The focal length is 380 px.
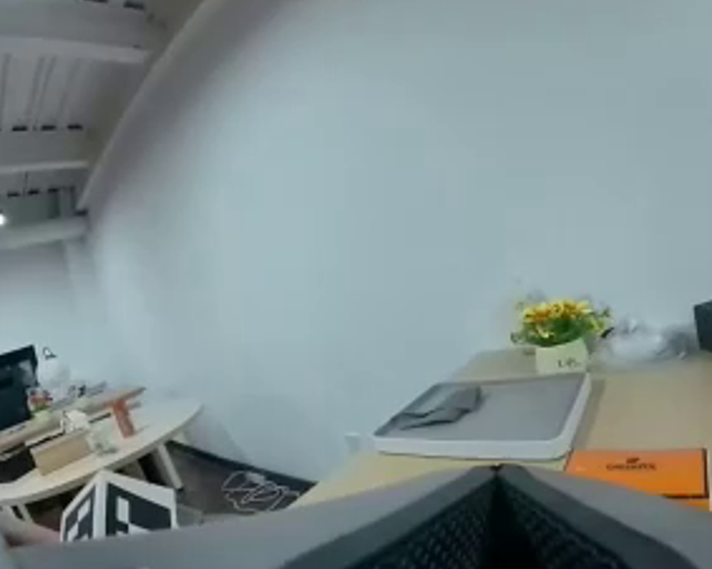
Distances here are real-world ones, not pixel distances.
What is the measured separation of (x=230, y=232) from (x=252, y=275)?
234 mm

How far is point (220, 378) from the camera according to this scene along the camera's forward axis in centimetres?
225.9

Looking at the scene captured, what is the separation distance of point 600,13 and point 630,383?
0.902m

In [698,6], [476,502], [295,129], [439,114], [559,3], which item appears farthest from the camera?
[295,129]

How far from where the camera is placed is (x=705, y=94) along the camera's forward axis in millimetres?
549

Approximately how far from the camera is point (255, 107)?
5.149 ft

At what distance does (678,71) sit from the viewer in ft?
1.914

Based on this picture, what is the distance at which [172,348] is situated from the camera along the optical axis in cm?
261.2

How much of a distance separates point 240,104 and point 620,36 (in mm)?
1477

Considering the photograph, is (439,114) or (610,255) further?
(439,114)

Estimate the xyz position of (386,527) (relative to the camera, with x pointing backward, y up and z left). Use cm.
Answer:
(-7.4, -5.1, -0.3)

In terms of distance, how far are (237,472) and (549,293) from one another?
8.480ft

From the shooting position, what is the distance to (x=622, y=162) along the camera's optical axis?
0.716m

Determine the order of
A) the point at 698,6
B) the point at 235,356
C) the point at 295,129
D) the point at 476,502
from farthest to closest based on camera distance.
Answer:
the point at 235,356
the point at 295,129
the point at 698,6
the point at 476,502

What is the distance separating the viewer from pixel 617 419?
52.6 cm

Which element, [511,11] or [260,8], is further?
[260,8]

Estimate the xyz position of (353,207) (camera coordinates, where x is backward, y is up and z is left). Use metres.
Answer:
(-1.313, 0.257, 0.014)

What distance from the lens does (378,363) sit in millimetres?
1395

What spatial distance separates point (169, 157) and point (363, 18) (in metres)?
1.435

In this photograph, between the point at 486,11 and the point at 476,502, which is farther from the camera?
the point at 486,11

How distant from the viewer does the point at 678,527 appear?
0.050 meters

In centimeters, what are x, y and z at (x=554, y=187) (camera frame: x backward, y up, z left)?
(-84.4, 25.2, -48.1)

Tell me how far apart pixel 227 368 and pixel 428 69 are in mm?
1801
